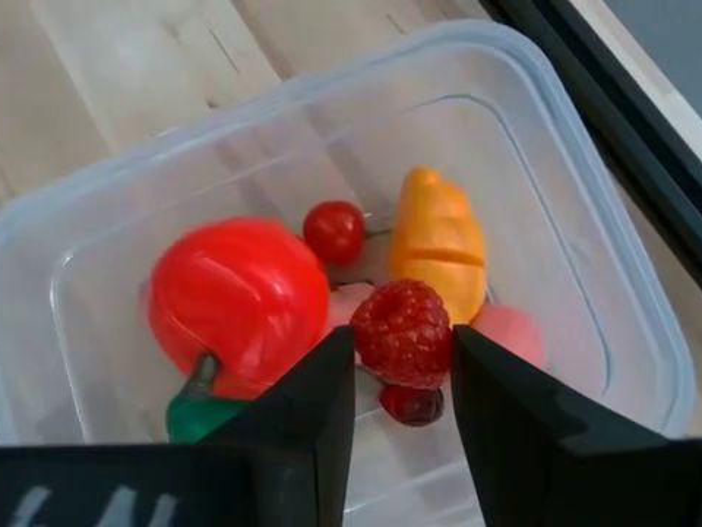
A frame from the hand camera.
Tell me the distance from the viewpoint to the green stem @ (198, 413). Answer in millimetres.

Close to 162 mm.

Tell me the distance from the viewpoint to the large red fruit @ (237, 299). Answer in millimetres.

Close to 137 mm.

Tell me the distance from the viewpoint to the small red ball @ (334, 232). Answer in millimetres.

Close to 186 mm.

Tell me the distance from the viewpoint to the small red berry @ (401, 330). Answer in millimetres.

Close to 104 mm.

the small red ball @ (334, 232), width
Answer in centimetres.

Approximately 2.5 cm.

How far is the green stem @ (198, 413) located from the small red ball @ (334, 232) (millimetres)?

My estimate is 82 mm.

